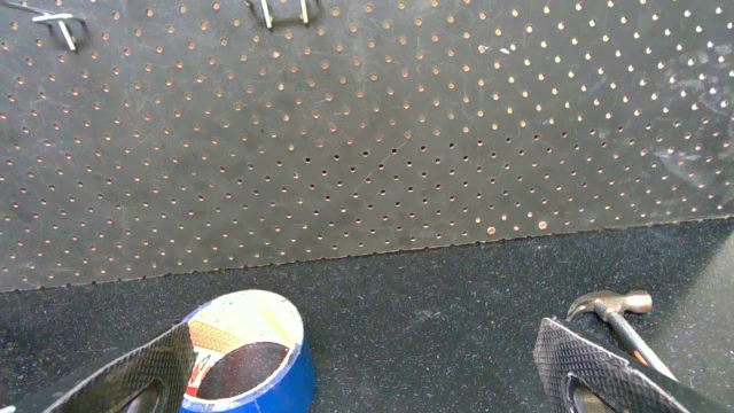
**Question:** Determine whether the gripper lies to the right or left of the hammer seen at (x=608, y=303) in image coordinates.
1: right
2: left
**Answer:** 2

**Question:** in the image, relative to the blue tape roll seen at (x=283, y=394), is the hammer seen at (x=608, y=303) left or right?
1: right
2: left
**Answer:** 1

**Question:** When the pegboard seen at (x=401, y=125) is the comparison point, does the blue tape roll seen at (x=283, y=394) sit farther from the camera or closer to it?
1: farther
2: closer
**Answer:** 2

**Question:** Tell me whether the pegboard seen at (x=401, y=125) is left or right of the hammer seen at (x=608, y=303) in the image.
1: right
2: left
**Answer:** 2

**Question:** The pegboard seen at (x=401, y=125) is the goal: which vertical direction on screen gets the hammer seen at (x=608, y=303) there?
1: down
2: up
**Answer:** 2

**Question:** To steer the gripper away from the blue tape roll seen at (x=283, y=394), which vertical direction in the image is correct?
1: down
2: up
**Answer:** 2

